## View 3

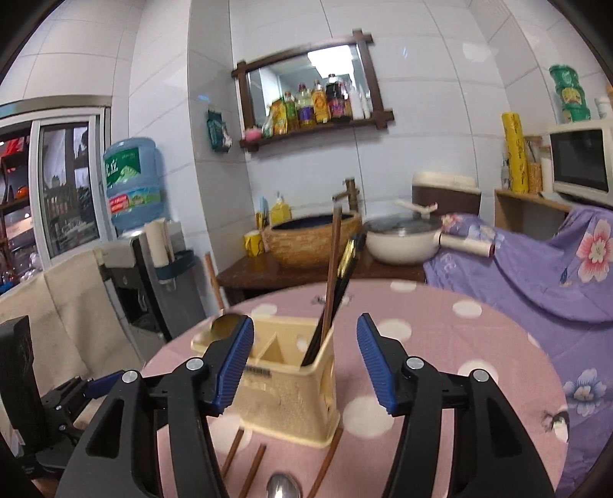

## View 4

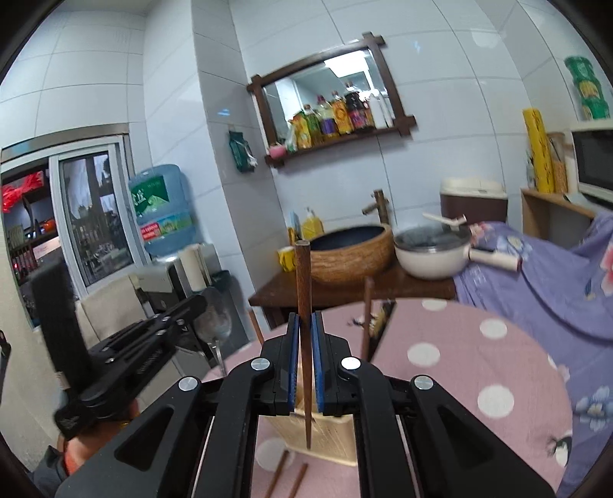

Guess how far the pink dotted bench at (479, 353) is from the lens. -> about 34.7 cm
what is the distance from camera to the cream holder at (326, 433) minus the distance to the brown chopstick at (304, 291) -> about 9.8 cm
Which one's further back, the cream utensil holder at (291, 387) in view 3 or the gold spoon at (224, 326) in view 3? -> the gold spoon
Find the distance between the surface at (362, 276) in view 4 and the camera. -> about 80.7 cm
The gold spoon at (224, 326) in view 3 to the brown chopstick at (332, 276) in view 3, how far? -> about 13.5 cm
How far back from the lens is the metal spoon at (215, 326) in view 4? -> about 21.5 cm
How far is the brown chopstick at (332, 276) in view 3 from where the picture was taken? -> about 21.1 cm
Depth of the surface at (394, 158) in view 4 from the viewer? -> about 96.7 cm
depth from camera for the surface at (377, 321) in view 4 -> about 23.3 cm
